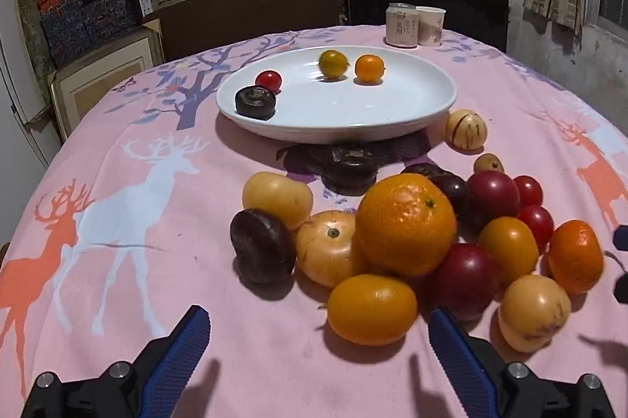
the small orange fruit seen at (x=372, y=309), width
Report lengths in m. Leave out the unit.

0.041

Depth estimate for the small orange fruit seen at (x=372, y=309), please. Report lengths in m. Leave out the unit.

0.119

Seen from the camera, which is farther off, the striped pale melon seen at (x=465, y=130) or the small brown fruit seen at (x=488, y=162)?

striped pale melon

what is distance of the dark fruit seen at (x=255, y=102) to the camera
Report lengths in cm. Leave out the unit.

26.6

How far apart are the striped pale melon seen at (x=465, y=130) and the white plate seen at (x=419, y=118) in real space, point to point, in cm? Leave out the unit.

5.5

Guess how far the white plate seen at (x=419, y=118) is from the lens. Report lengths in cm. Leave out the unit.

20.9

